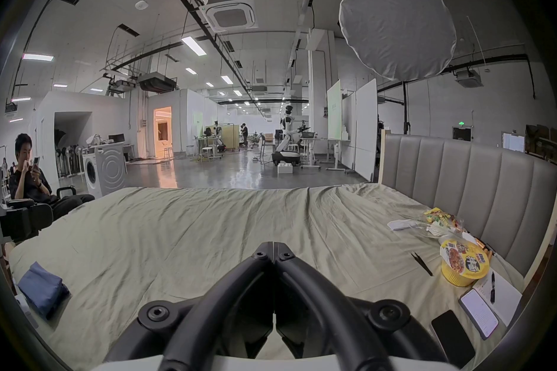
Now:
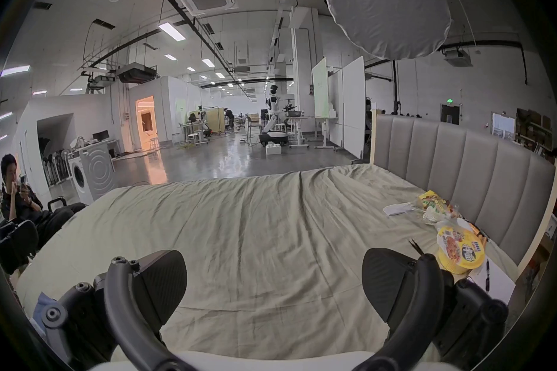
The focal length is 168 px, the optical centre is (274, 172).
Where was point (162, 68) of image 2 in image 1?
[182, 80]
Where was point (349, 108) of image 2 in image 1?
[361, 131]
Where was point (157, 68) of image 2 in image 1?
[177, 80]
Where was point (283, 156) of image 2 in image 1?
[294, 176]
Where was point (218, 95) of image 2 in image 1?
[235, 112]
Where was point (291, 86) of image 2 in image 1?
[306, 108]
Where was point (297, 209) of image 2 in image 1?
[302, 220]
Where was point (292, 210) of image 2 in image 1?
[297, 221]
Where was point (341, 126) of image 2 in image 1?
[353, 148]
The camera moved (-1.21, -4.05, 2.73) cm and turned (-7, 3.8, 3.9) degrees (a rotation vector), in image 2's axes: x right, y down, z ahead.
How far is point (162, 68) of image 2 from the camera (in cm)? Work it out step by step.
Same point in image 1: (182, 80)
Lens distortion: too large to triangulate
Depth by eye ≈ 531.0 cm
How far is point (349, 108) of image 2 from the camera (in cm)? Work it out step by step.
Same point in image 1: (361, 131)
Lens distortion: too large to triangulate
Depth by eye ≈ 283.1 cm
